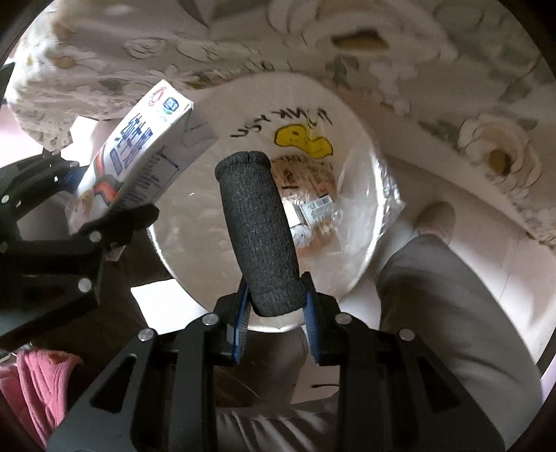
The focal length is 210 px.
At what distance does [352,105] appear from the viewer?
0.558ft

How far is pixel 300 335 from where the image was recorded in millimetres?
436

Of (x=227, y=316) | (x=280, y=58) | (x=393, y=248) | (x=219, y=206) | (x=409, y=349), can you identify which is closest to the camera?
(x=409, y=349)

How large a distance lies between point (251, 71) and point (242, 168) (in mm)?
137

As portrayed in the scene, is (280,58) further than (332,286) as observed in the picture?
No

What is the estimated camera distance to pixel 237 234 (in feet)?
0.340

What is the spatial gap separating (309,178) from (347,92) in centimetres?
27.5

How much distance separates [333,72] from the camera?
0.132 meters

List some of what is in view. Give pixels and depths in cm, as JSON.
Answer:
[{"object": "small box", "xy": [313, 205], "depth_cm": 39.0}, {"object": "foam cylinder", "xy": [259, 229], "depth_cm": 10.0}, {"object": "carton", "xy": [139, 150], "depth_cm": 8.7}, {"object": "bin", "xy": [348, 115], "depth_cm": 15.1}]

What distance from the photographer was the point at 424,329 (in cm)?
12.8

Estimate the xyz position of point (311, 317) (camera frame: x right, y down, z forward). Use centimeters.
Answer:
(1.5, 3.8, 8.4)

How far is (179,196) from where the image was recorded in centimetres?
25.6

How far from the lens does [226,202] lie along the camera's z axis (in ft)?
0.349

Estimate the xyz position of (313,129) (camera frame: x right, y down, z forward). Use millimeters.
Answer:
(47, -123, 246)

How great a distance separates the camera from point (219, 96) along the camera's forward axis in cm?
19.1

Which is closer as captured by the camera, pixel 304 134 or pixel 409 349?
pixel 409 349

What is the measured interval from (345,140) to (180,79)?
0.593 feet

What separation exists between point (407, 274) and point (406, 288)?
0.036 metres
